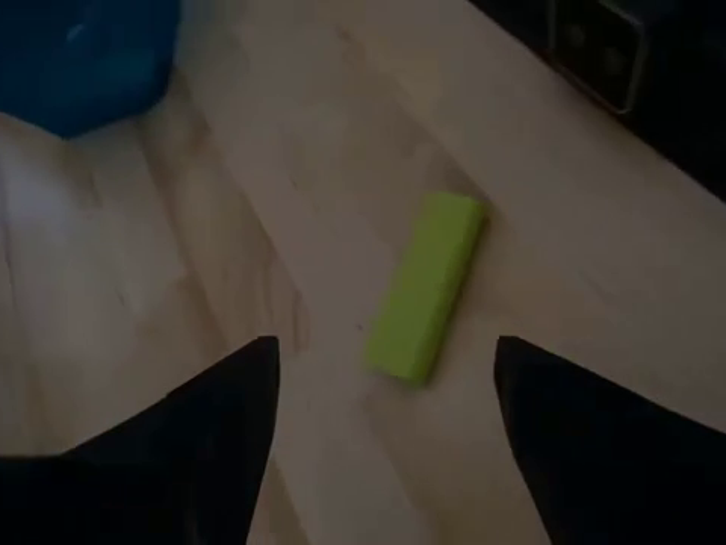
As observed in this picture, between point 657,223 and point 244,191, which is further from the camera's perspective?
point 244,191

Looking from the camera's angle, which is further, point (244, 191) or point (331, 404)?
point (244, 191)

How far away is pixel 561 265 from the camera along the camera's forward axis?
7.38 inches

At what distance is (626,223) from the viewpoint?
0.599ft

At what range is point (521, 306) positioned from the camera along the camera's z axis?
0.189m

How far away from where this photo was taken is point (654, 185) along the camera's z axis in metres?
0.183

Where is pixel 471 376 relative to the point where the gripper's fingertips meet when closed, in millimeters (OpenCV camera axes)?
(35, 19, 78)

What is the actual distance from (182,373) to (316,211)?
0.107 metres

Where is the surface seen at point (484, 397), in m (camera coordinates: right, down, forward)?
(0.045, 0.046, 0.183)

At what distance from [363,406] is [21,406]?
0.756 feet

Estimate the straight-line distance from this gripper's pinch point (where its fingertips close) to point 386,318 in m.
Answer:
0.088

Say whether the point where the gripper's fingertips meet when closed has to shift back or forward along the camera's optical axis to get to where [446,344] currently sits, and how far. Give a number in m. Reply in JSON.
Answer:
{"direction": "forward", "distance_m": 0.086}

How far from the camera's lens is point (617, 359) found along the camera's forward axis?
6.68 inches

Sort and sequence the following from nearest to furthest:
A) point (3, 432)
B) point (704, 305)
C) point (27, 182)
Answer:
point (704, 305), point (3, 432), point (27, 182)

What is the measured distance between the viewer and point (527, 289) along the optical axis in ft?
0.623

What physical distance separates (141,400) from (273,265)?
101mm

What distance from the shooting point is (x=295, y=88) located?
27.9 centimetres

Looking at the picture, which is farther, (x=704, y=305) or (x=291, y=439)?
(x=291, y=439)

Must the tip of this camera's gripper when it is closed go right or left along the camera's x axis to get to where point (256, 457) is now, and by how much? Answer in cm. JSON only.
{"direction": "left", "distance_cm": 2.5}

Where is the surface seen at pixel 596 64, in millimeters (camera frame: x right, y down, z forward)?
(80, -72, 171)

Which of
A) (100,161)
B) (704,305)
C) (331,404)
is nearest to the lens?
(704,305)

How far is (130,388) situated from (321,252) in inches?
5.11

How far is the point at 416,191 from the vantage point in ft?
0.735

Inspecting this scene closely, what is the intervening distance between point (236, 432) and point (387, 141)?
0.618 feet

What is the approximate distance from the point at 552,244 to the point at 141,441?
16.8 centimetres

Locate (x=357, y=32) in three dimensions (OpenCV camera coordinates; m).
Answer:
(-0.003, -0.133, 0.272)

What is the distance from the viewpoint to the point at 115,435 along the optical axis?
63 mm
